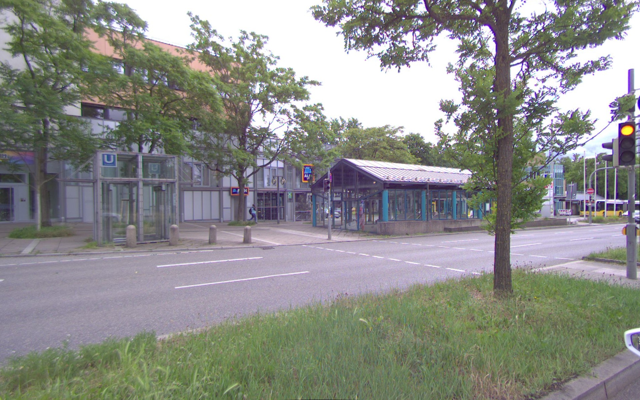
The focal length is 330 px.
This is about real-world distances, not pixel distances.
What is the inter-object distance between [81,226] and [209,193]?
36.0 feet

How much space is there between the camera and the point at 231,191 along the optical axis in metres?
29.9

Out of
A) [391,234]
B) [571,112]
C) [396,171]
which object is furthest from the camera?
[396,171]

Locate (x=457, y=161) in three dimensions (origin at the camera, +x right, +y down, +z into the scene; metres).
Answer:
(1.97, -0.58, 4.77)

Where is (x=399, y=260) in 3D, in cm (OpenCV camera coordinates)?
(215, 156, 920)

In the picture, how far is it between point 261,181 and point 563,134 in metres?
29.3

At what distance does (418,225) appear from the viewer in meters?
20.4

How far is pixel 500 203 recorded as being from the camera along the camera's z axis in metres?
4.30

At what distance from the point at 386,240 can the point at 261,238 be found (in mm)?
5761

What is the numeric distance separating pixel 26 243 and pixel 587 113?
16621 mm

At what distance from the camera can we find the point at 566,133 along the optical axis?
166 inches

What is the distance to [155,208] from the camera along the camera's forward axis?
14841 millimetres

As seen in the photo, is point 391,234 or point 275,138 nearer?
point 391,234

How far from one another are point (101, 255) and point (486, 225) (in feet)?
36.9

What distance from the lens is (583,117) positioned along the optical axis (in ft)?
14.2

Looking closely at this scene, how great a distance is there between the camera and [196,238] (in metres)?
14.1

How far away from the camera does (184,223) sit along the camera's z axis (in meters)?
22.8

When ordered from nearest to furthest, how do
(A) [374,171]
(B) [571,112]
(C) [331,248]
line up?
(B) [571,112]
(C) [331,248]
(A) [374,171]

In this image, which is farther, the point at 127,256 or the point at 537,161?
the point at 127,256

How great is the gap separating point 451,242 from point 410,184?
8200 millimetres

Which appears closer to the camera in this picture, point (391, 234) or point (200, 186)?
point (391, 234)

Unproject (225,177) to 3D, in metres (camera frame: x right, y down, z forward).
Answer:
(-8.80, -2.14, 29.79)

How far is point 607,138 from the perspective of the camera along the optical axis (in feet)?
23.1
